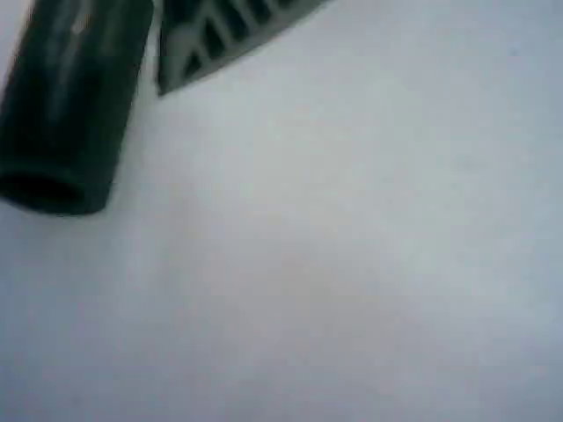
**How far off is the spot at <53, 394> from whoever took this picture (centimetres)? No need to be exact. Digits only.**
19

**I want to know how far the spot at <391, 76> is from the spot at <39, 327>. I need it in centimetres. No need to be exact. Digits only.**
19

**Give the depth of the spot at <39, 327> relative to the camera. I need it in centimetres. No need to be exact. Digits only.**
19

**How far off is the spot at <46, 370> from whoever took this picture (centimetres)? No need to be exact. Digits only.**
19

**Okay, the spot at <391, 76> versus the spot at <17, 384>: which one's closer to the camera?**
spot at <391, 76>

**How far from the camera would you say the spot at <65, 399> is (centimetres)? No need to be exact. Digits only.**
20

